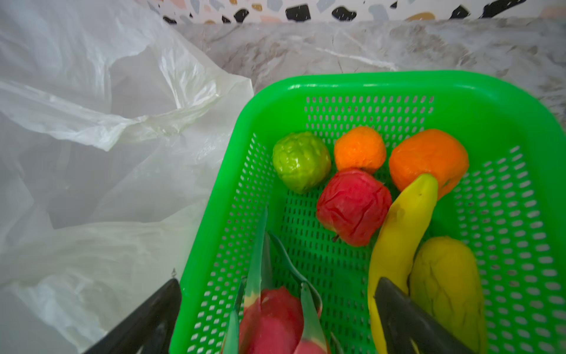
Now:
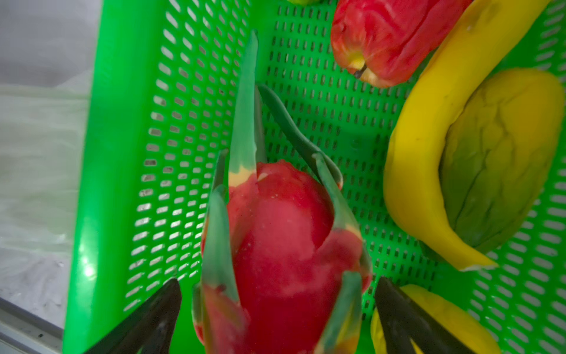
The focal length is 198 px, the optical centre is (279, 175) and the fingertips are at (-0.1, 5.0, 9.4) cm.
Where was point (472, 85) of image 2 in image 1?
[411, 250]
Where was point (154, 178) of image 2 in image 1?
[210, 293]
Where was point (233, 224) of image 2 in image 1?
[242, 335]
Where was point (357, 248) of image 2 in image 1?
out of view
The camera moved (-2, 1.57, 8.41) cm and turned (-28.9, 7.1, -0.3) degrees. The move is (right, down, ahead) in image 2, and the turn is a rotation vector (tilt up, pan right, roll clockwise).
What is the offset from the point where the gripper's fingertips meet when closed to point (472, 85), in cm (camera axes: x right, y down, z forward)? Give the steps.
Same point in image 1: (411, 250)
Lens distortion: small
Corrected for the turn = (411, 250) rotated by (28.9, -7.1, 0.3) degrees = (372, 146)
Shift in x = 372 - 472 = -100 px
Pixels from centre = 372 - 279 = 93 px
Depth = (focal length * move right - pixels from centre * move ahead) / shift = (198 * (-2) - 93 * 8.41) / (-100) = (-396 - 782.13) / (-100) = -1178.13 / (-100) = 11.8 cm
Right of the camera ~ 11.6 cm
Down from the camera ~ -5.0 cm
Offset = (right, down, depth) - fingertips = (11.6, -5.0, 11.8) - (-0.1, 5.0, 9.4) = (11.7, -10.0, 2.4) cm
Between the fingers? no
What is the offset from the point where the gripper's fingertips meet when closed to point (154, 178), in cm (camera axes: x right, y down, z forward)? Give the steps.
Same point in image 1: (210, 293)
Lens distortion: small, but non-square pixels can throw off triangulation
Depth ~ 10.3 cm
Right of the camera = (x - centre x) * depth / focal length = (154 - 279) * 10.3 / 198 = -6.5 cm
Down from the camera = (y - centre y) * depth / focal length = (178 - 175) * 10.3 / 198 = 0.2 cm
Offset = (right, down, depth) - fingertips = (-6.5, 0.2, 10.3) - (-0.1, 5.0, 9.4) = (-6.4, -4.8, 0.9) cm
Between the fingers? no
